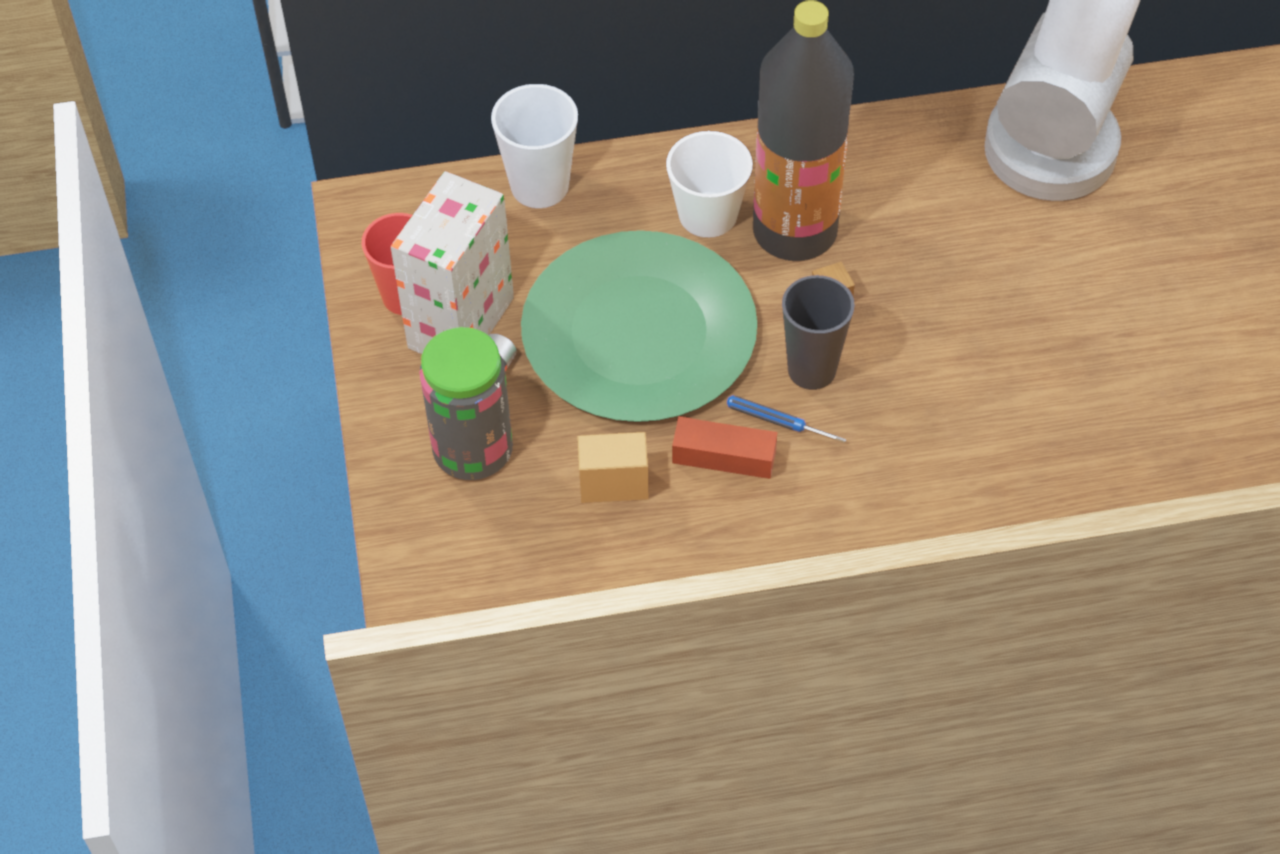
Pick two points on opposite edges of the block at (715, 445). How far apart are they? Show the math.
Physical size ≈ 9.6 cm
Opposite edges: (674, 439), (774, 455)
Size in pixels = √((774 - 674)² + (455 - 439)²) = 101 px
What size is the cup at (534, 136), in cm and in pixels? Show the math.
Physical size ≈ 12.5 cm
Opposite edges: (534, 85), (534, 207)
Size in pixels = 207 - 85 = 122 px
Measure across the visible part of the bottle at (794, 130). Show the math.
Physical size ≈ 8.7 cm
Opposite edges: (757, 128), (847, 133)
Size in pixels = √((847 - 757)² + (133 - 128)²) = 90 px
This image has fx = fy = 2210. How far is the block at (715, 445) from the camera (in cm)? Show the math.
Distance from the camera = focal length × physical size / size in pixels = 2210 × 9.6 / 101 = 210.1 cm
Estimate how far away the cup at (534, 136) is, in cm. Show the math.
Distance from the camera = focal length × physical size / size in pixels = 2210 × 12.5 / 122 = 226.4 cm
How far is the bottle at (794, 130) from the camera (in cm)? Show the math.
Distance from the camera = focal length × physical size / size in pixels = 2210 × 8.7 / 90 = 213.6 cm
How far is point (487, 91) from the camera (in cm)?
265.3
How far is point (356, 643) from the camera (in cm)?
158.6
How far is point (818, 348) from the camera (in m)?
2.095
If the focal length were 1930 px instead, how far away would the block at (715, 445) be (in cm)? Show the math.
Distance from the camera = focal length × physical size / size in pixels = 1930 × 9.6 / 101 = 183.4 cm
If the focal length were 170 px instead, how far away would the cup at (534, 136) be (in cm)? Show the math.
Distance from the camera = focal length × physical size / size in pixels = 170 × 12.5 / 122 = 17.4 cm
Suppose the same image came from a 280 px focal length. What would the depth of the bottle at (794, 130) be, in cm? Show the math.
Distance from the camera = focal length × physical size / size in pixels = 280 × 8.7 / 90 = 27.1 cm
